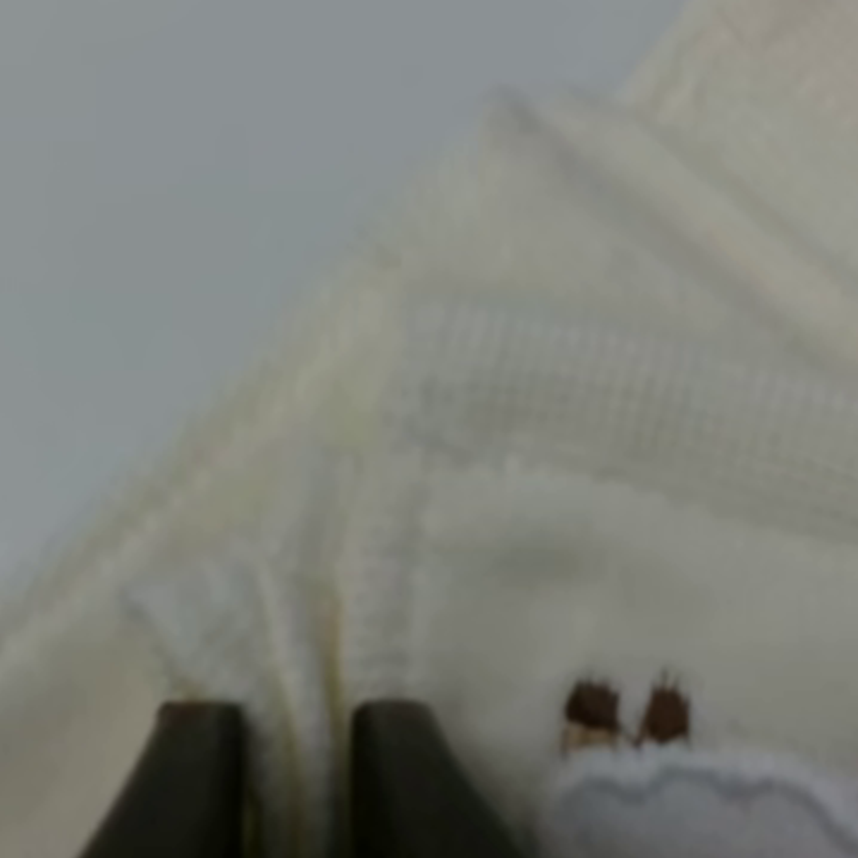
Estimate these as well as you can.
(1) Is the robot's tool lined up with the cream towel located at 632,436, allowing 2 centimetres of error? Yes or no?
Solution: no
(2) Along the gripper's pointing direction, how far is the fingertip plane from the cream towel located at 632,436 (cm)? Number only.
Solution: 2.7
